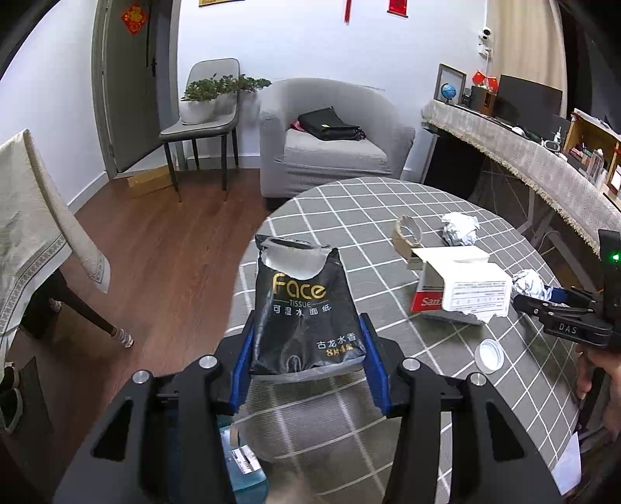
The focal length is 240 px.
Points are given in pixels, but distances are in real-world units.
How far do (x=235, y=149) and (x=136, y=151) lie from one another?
1.360m

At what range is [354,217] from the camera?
0.288 metres

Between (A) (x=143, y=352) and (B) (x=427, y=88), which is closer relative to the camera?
(A) (x=143, y=352)

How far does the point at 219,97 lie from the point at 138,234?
2.930 ft

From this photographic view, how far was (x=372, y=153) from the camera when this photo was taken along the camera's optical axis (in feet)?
3.318

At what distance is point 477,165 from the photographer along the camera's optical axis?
4.201ft

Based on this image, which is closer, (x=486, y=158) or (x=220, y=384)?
(x=220, y=384)

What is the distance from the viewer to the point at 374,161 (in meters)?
1.008

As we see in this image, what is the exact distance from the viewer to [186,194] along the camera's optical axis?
1325 millimetres

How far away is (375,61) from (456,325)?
1641 millimetres

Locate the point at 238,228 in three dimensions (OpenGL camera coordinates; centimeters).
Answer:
(-33.3, 13.7, -110.2)

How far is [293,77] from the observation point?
1.195m

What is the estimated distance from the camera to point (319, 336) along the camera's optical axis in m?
0.102

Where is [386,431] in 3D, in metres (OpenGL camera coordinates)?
(0.050, -0.113, -0.117)

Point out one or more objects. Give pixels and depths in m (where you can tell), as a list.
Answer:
- grey armchair (333, 140): 1.086 m
- cloth-covered desk (543, 163)
- round checked table (388, 216): 0.299 m

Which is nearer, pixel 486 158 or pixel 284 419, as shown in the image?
pixel 284 419

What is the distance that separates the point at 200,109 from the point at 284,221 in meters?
1.186

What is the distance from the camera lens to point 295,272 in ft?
0.402
